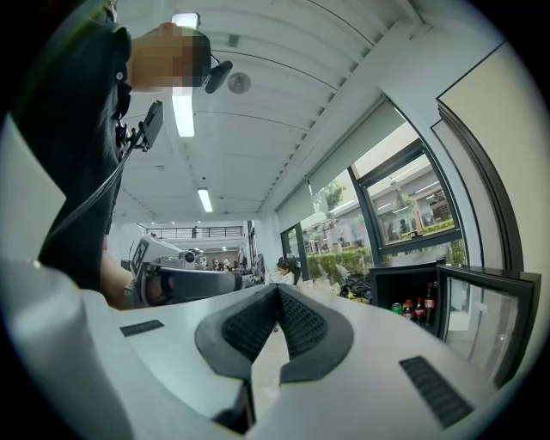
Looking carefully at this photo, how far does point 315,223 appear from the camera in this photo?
2335mm

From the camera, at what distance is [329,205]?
1.98 metres

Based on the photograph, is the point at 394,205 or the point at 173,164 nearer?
the point at 394,205

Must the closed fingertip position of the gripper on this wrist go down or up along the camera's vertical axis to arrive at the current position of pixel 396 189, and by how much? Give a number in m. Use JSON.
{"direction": "up", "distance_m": 0.369}

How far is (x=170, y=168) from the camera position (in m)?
1.86

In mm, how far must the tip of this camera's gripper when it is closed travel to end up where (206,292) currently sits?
71

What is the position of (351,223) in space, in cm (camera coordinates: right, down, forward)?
(99.2, 3.8, 159.6)

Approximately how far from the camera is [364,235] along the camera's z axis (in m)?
1.41

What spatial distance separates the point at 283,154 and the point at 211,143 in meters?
1.18

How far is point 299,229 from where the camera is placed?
280.0cm

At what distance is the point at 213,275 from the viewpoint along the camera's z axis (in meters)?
0.12

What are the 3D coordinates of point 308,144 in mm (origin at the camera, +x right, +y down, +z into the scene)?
(474, -1138, 1773)

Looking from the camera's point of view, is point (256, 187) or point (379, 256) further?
point (256, 187)

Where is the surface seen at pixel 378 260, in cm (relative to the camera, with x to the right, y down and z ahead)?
(111.2, 44.9, 118.6)

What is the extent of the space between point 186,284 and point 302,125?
6.943ft

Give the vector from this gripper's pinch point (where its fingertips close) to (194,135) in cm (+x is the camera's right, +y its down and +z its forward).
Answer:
(-88.8, -97.0, 101.0)

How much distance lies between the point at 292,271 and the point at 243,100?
2692 millimetres

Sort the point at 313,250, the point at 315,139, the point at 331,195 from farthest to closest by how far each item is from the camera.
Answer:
the point at 313,250 > the point at 331,195 > the point at 315,139

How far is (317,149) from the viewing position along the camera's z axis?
1.77m

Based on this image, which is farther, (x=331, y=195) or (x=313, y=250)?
(x=313, y=250)

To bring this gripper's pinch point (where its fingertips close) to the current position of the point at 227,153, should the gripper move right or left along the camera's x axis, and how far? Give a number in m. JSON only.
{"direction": "left", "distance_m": 0.810}

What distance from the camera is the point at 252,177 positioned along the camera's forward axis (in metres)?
2.65

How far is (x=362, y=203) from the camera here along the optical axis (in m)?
1.38

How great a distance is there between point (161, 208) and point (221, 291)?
14.460 feet

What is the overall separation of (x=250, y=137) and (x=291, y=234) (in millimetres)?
2268

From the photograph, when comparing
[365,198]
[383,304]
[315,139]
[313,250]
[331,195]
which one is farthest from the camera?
[313,250]

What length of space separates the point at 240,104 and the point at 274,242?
10.249ft
